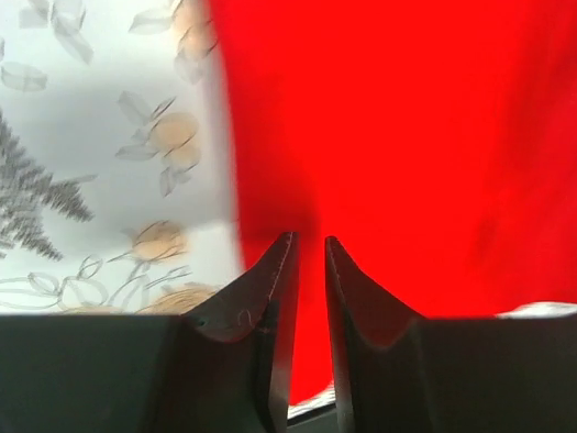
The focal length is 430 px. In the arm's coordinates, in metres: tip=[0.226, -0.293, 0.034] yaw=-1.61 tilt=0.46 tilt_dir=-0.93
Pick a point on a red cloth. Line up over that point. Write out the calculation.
Red cloth: at (451, 95)
Where the gripper would land: (295, 221)
Offset right in the image ≈ 0.057 m
Offset up in the image ≈ 0.042 m
Image right, in the arm's axes = (cos(yaw), sin(yaw)) = (cos(-1.61), sin(-1.61)) = (-0.039, -0.999)
Image up, in the arm's axes = (-sin(yaw), cos(yaw)) = (0.999, -0.039)
Move = offset right × image right + offset up × image up = 0.057 × (-0.039, -0.999) + 0.042 × (0.999, -0.039) = (0.040, -0.059) m
New position = tip + move = (0.226, -0.293) + (0.040, -0.059) = (0.266, -0.352) m
Distance to move = √(0.040² + (-0.059)²) = 0.071 m
Lined up already (within 0.02 m)? 0.071 ≥ 0.02, so no
